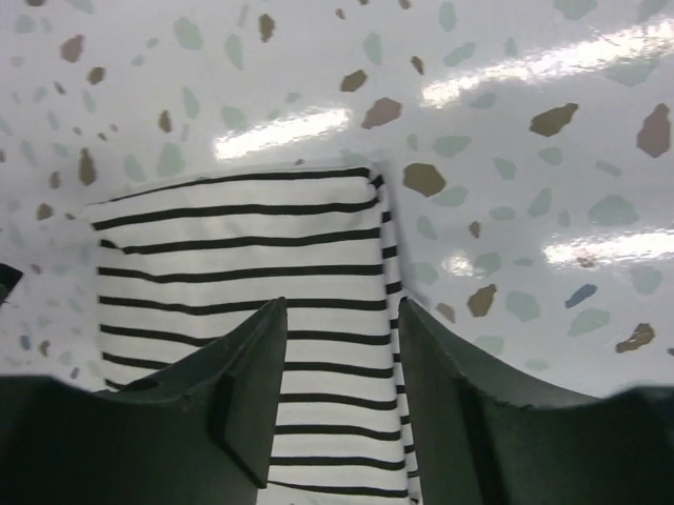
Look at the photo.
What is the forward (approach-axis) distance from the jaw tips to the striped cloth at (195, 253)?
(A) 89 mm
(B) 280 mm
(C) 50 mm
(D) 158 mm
A

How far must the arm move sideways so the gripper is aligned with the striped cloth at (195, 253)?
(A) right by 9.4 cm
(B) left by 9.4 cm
B

